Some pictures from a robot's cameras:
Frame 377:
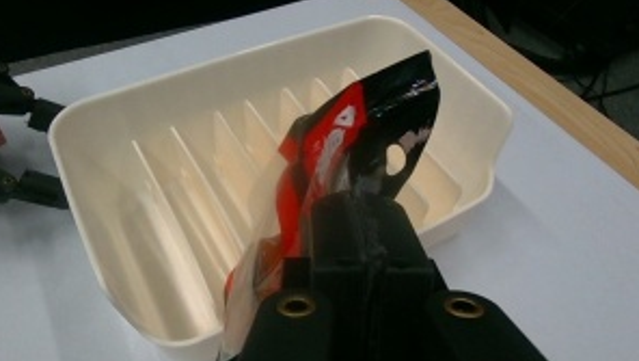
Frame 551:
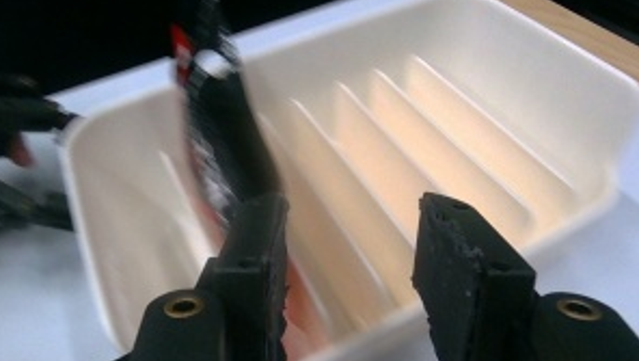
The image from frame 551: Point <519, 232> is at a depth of 0.208 m.
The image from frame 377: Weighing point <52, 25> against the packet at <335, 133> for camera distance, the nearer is the packet at <335, 133>.
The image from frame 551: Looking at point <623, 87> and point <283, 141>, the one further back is point <283, 141>.
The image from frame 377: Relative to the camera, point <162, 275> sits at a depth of 0.287 m.
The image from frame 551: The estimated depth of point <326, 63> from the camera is 0.262 m.
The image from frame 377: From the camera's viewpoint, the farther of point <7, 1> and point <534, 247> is point <7, 1>.
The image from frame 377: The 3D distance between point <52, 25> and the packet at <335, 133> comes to 1.261 m.
